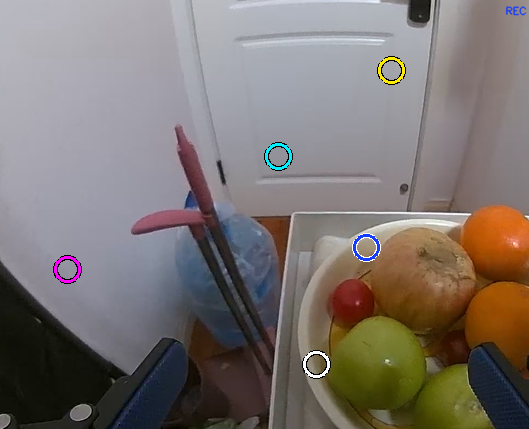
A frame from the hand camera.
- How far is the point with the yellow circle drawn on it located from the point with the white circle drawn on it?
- 102.5 cm
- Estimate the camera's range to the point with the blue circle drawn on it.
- 24.6 cm
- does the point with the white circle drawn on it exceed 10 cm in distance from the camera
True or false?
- True
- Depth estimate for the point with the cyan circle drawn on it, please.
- 125.1 cm
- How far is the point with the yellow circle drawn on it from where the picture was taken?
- 95.3 cm
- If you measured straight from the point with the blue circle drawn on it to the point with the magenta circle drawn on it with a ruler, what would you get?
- 57.0 cm
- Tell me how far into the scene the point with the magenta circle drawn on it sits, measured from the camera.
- 56.3 cm
